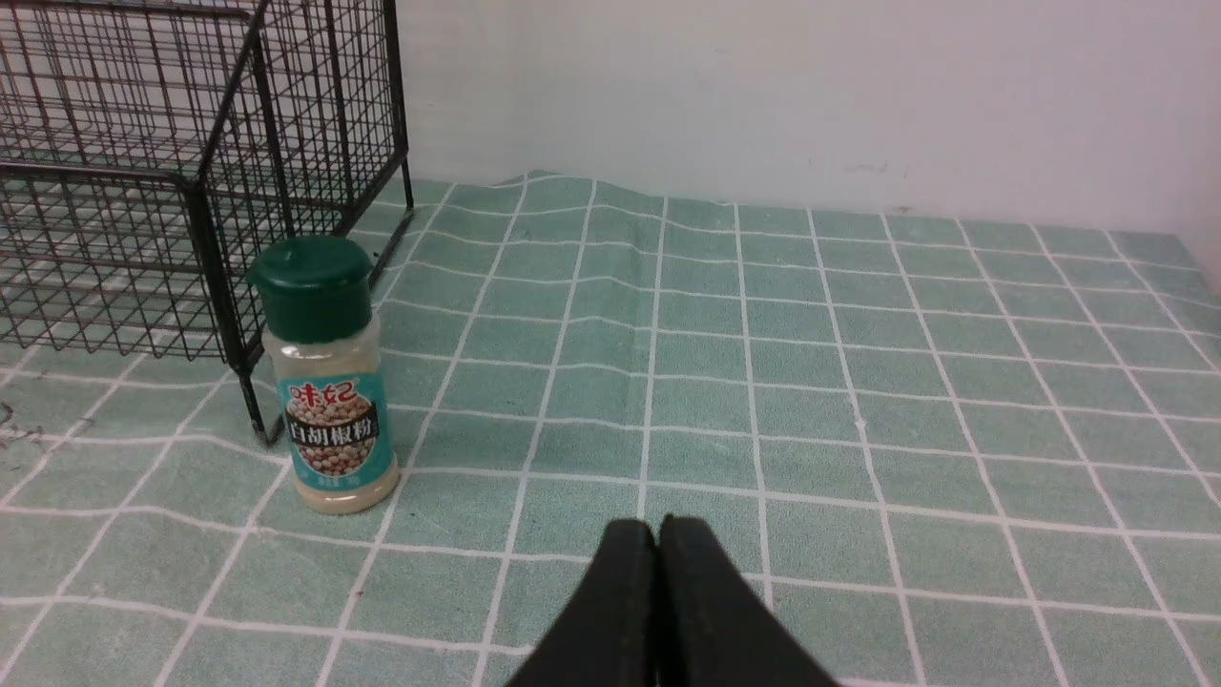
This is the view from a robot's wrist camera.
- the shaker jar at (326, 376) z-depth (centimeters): 30.1
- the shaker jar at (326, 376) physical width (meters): 0.035
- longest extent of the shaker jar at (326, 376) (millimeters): 107
